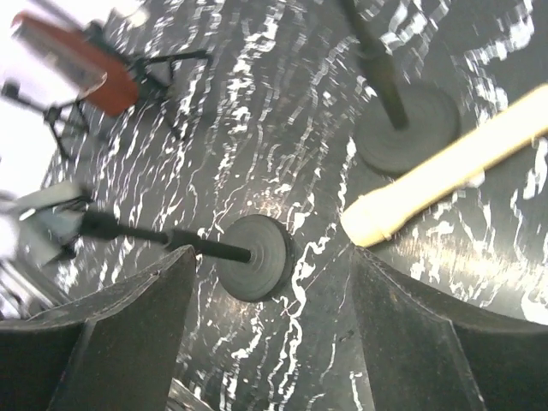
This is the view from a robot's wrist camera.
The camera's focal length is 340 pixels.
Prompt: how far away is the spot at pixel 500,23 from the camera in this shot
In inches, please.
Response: 13.6 in

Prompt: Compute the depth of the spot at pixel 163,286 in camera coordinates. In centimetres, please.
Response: 10.4 cm

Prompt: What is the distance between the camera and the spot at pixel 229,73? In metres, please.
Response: 0.538 m

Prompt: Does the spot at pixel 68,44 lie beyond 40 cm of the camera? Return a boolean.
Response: true

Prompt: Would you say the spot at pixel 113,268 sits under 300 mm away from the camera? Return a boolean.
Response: false

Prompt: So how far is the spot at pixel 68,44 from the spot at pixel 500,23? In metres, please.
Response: 0.634 m

